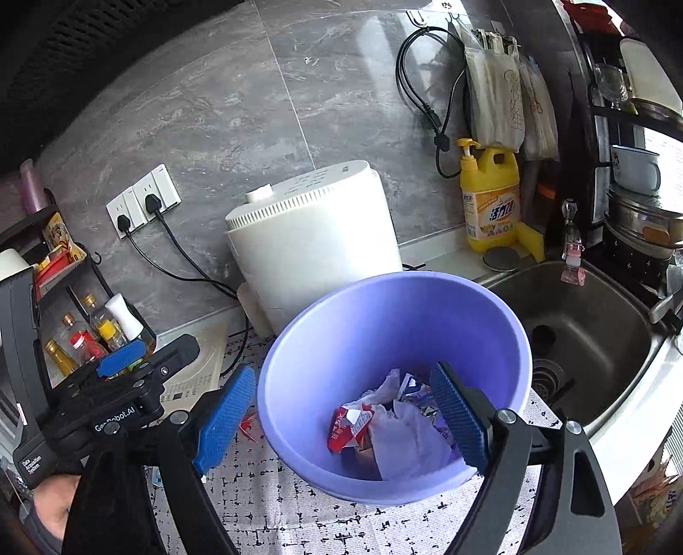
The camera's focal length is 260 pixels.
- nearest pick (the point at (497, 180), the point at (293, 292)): The point at (293, 292)
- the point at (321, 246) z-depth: 265 millimetres
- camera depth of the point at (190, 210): 426 millimetres
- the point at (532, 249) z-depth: 432 millimetres
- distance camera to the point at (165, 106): 308 millimetres
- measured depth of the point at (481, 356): 202 millimetres
